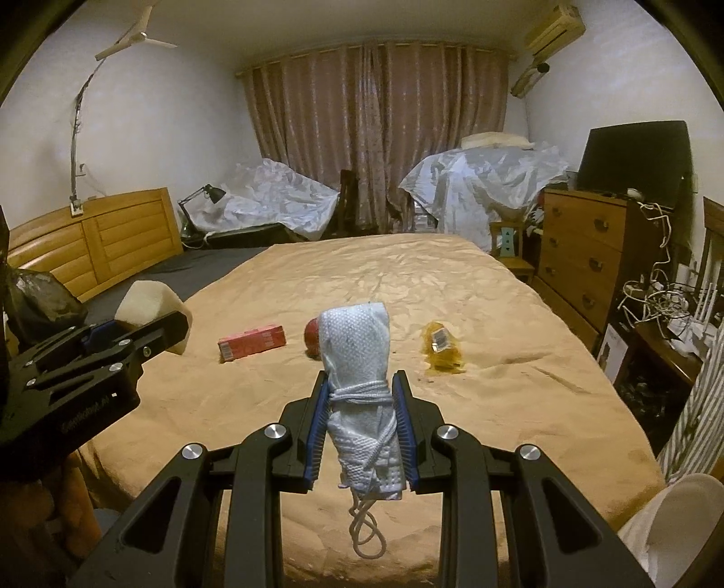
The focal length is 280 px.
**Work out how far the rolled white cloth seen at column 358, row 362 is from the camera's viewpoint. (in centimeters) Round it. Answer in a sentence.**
The rolled white cloth seen at column 358, row 362 sits 11 centimeters from the camera.

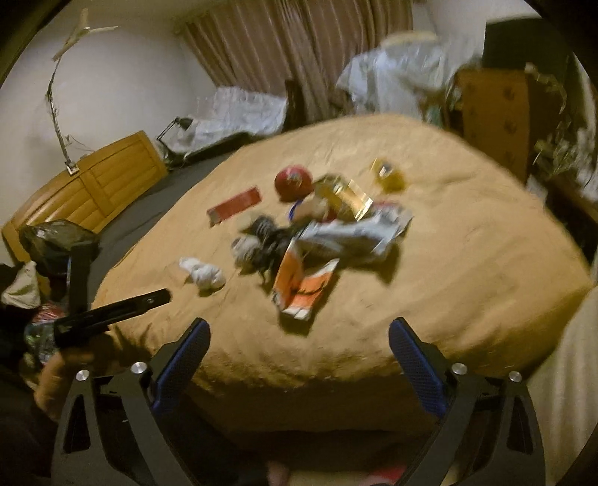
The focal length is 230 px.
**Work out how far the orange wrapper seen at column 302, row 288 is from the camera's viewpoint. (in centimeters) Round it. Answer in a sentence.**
The orange wrapper seen at column 302, row 288 sits 26 centimeters from the camera.

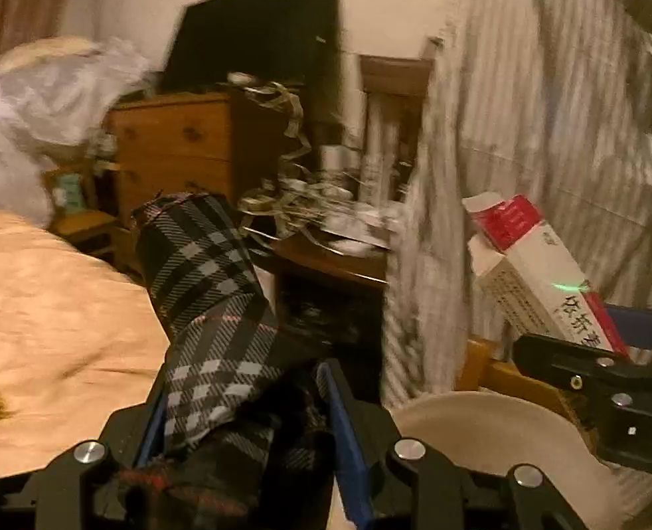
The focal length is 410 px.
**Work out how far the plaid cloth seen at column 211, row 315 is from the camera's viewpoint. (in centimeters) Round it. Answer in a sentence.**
The plaid cloth seen at column 211, row 315 sits 10 centimeters from the camera.

